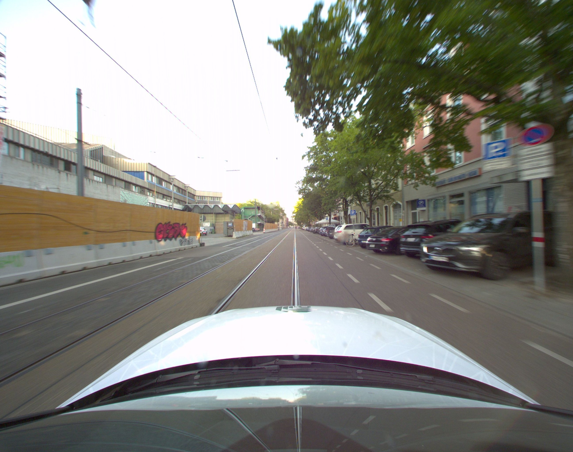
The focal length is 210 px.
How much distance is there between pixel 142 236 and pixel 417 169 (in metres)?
18.0

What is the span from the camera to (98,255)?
9600 millimetres

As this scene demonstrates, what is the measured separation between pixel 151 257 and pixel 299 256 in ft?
29.5

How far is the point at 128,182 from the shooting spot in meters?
40.1

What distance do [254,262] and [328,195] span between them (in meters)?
22.6

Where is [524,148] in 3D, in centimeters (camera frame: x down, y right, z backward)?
(-164, 509, -466)

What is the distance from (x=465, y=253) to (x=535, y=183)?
7519 mm

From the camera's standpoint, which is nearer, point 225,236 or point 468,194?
point 468,194

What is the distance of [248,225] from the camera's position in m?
42.6

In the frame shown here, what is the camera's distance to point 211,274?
23.3 feet

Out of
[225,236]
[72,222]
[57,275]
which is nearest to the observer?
[57,275]

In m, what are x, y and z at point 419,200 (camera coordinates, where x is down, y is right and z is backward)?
(-1.92, 10.45, -17.34)

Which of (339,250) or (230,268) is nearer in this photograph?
(230,268)

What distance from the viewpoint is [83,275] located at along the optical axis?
25.4ft

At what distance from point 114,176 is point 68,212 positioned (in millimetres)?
35297

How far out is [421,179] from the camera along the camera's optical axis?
1457 centimetres

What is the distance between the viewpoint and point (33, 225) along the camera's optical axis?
7241 millimetres

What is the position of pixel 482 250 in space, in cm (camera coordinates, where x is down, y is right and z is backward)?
(65, 497, -555)

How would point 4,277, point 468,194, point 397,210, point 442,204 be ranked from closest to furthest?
point 4,277 < point 468,194 < point 442,204 < point 397,210

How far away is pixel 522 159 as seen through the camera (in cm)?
469

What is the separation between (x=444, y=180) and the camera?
14785mm

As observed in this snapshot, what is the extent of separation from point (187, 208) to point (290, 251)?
6605 cm

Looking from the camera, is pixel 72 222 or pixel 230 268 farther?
pixel 72 222
